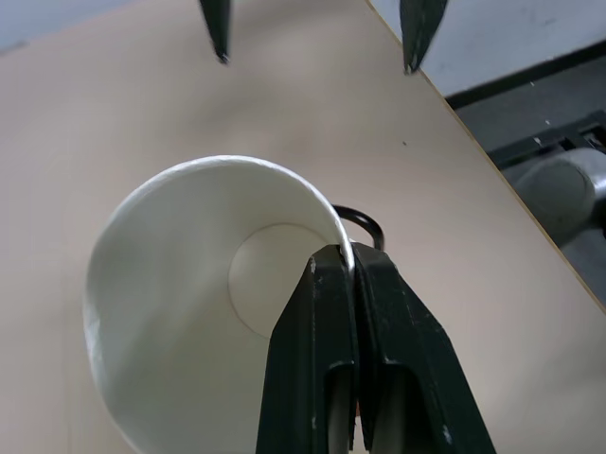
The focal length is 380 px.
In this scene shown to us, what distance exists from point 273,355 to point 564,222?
1.400 ft

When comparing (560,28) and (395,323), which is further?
(560,28)

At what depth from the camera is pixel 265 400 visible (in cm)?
5.8

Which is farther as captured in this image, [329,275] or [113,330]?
[113,330]

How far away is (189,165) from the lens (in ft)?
0.305

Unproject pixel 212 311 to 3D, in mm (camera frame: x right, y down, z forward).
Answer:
(-36, 33, 149)

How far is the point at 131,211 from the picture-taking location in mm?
97

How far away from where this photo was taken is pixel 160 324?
0.120m

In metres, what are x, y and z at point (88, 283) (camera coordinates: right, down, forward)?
(-0.055, 0.014, 0.095)

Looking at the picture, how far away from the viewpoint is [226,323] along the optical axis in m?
0.152

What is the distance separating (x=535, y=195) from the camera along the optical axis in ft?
1.332

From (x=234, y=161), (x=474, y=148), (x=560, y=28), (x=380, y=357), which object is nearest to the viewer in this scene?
(x=380, y=357)

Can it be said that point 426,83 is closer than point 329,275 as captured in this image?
No

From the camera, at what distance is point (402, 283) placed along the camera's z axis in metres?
0.073

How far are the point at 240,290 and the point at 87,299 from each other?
0.071 meters

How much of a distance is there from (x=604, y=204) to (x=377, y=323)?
421 mm

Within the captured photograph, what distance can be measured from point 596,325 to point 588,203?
179 millimetres

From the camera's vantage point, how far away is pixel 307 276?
0.076 metres

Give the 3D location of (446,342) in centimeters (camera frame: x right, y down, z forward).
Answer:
(2.5, 2.0, 6.4)

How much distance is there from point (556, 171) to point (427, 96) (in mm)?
178

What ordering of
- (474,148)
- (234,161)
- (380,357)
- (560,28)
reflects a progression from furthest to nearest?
(560,28), (474,148), (234,161), (380,357)

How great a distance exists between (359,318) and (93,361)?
2.71 inches

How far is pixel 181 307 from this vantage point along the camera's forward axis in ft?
0.434
